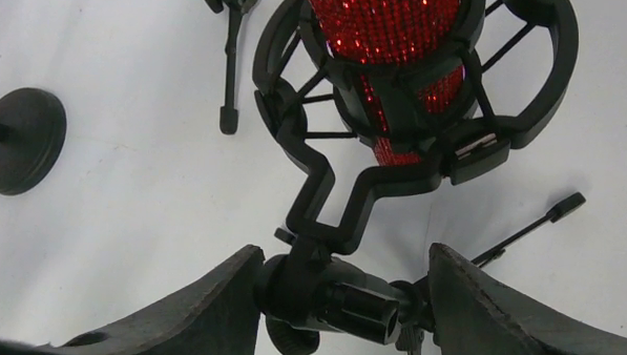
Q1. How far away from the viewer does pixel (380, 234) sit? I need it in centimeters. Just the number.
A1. 30.3

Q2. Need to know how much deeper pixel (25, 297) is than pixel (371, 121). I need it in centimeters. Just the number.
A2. 27.2

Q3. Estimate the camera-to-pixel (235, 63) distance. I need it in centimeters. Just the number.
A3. 38.4

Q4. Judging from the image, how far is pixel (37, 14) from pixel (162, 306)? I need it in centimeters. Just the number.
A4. 55.6

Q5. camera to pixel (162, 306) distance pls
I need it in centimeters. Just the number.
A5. 9.5

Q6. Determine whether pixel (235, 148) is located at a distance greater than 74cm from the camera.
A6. no

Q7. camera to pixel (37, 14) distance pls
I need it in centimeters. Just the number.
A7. 53.2

